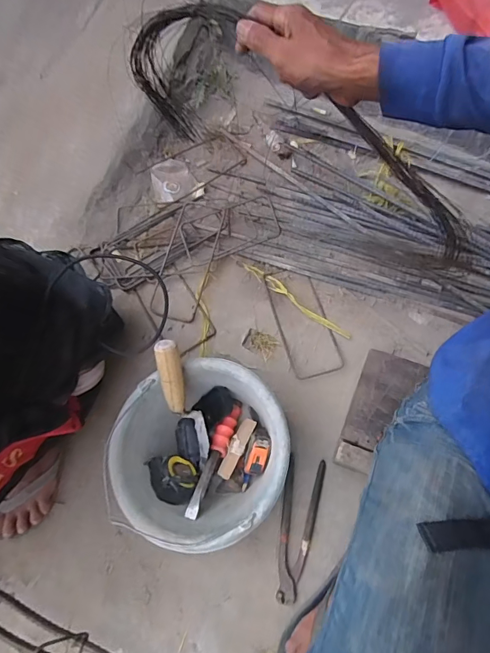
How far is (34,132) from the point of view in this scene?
0.93 meters

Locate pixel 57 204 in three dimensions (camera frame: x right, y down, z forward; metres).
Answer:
(-0.371, -0.252, 0.906)

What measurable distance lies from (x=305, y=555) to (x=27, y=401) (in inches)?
18.43

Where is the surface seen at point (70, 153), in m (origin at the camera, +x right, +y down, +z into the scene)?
(-0.345, -0.358, 0.904)

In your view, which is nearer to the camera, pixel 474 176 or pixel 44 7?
pixel 474 176

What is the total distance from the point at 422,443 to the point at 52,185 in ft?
2.84

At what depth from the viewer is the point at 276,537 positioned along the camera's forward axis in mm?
693

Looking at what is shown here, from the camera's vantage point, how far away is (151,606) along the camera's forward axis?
2.316 feet

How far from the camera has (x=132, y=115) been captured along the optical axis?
34.82 inches

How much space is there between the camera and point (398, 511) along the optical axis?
1.162ft

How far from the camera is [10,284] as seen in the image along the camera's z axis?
546mm

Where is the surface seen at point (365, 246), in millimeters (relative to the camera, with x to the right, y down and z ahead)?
(251, -165, 816)

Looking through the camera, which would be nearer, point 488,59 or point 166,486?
point 488,59

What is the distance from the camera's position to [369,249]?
31.94 inches

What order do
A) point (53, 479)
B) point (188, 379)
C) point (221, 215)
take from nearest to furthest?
point (188, 379) → point (53, 479) → point (221, 215)

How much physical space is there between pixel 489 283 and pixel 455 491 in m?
0.52

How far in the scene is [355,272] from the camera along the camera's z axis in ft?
2.66

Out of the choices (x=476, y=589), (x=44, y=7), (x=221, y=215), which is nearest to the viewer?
(x=476, y=589)

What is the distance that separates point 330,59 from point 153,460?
58.4 cm

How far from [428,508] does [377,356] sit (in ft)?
1.07

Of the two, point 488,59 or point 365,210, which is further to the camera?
point 365,210

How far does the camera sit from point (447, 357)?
44.1 cm

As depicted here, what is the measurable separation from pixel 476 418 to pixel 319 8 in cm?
83.2
